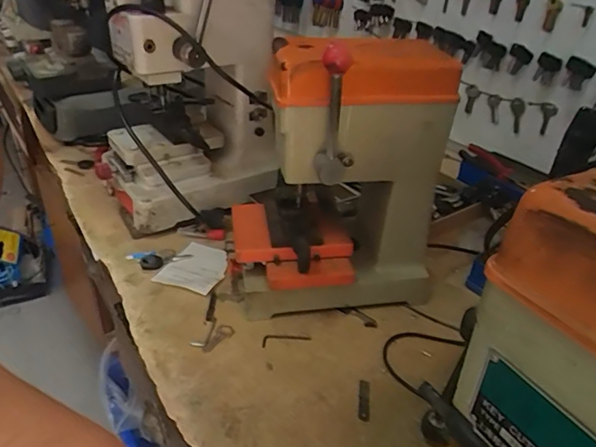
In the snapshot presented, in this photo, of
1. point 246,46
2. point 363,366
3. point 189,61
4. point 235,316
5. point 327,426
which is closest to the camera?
point 327,426

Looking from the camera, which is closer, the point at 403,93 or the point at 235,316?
the point at 403,93

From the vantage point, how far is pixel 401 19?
101.5cm

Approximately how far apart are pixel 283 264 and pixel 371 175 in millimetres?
145

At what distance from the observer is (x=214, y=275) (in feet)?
2.100

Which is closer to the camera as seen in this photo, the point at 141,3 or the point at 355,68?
the point at 355,68

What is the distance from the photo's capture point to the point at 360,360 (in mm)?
533

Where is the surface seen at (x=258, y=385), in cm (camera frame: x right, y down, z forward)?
(-4.1, 16.7, 49.7)

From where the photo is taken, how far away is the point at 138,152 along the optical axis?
2.293 feet

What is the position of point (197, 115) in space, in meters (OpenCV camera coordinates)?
(-0.175, -0.188, 0.843)

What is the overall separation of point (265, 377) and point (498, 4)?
0.721 metres

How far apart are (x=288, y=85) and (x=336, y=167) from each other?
0.305 feet

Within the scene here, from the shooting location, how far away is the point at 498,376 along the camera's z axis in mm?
237

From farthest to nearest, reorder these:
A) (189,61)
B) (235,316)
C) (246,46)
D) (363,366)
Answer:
(246,46), (189,61), (235,316), (363,366)

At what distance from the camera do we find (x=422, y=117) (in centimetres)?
50.4

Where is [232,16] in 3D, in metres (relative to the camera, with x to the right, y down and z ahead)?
(-0.097, -0.306, 0.711)

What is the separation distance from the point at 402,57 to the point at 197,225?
38.0cm

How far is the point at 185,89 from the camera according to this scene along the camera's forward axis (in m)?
0.879

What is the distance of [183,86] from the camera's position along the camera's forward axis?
2.899 feet

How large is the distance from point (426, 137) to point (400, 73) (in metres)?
0.081

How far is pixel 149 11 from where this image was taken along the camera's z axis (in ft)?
2.021

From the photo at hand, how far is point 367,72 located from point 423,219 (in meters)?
0.190

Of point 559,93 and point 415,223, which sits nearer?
point 415,223
